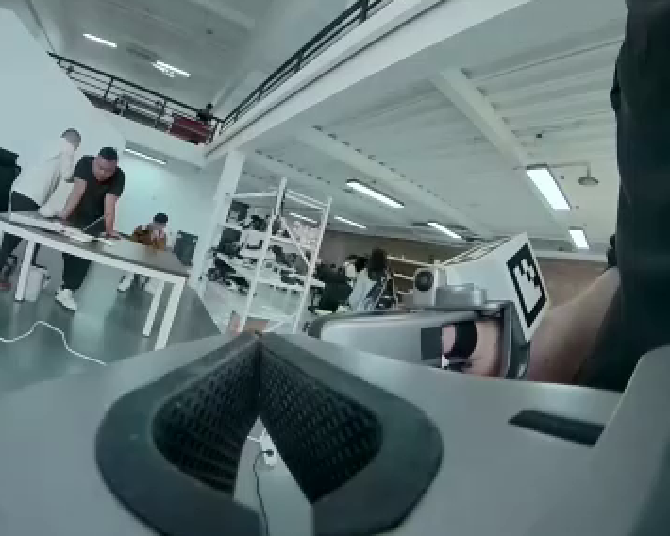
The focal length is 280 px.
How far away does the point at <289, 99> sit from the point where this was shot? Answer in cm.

269.5

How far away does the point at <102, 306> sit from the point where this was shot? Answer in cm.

220.0

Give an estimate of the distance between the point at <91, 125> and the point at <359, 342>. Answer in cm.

561.0

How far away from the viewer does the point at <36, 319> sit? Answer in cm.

140.4

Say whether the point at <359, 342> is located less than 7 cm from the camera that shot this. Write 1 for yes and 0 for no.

0

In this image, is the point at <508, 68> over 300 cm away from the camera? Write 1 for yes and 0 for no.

0

